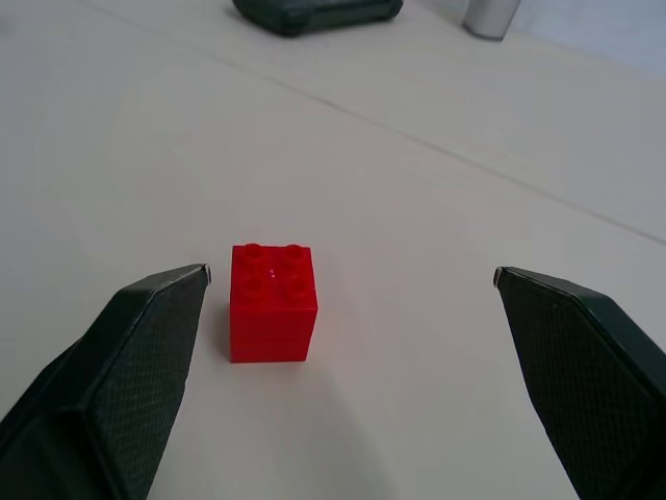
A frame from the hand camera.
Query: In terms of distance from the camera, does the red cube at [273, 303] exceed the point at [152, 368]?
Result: Yes
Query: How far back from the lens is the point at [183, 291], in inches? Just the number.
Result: 3.3
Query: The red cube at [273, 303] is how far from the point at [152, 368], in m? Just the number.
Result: 0.074
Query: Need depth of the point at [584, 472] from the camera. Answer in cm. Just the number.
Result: 6.6
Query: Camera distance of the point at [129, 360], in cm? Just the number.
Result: 6.2
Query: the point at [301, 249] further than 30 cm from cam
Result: No
